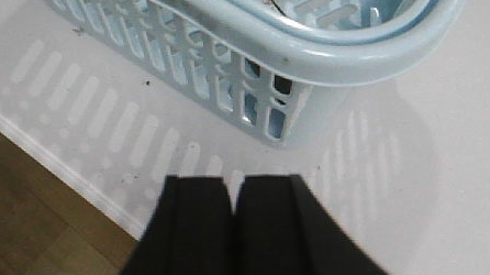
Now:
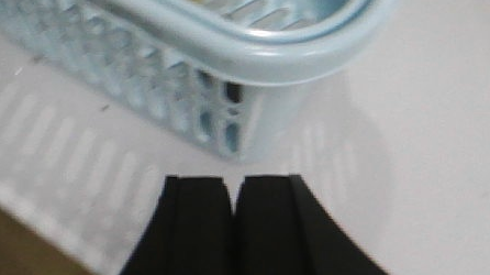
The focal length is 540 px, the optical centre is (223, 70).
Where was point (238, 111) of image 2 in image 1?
[285, 101]
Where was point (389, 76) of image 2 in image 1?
[437, 69]
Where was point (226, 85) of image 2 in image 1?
[275, 76]
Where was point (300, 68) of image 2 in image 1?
[360, 71]
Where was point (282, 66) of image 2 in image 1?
[342, 68]
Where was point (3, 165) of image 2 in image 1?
[45, 134]
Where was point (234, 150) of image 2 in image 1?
[278, 135]
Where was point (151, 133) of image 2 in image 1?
[190, 112]
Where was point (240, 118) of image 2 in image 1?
[286, 108]
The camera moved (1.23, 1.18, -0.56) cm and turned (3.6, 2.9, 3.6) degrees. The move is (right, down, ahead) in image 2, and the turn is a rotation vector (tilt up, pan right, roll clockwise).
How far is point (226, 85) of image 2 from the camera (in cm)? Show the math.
Match in image 1: (275, 76)
Lens distortion: small
With the camera's turn undone = (275, 76) rotated by (-3.6, -2.9, -3.6) degrees = (249, 107)
Parallax in x = 249 - 226 = 23 px
Pixels from centre = 249 - 223 = 26 px
Depth = (focal length * move right - pixels from centre * move ahead) / parallax = (540 * 1.23 - 26 * (-0.56)) / 23 = (664.2 - (-14.56)) / 23 = 678.76 / 23 = 29.5 cm
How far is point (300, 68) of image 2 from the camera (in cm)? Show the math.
Match in image 1: (360, 71)
Lens distortion: small
With the camera's turn undone = (360, 71) rotated by (-3.6, -2.9, -3.6) degrees = (332, 97)
Parallax in x = 332 - 300 = 32 px
Pixels from centre = 332 - 223 = 109 px
Depth = (focal length * move right - pixels from centre * move ahead) / parallax = (540 * 1.23 - 109 * (-0.56)) / 32 = (664.2 - (-61.04)) / 32 = 725.24 / 32 = 22.7 cm
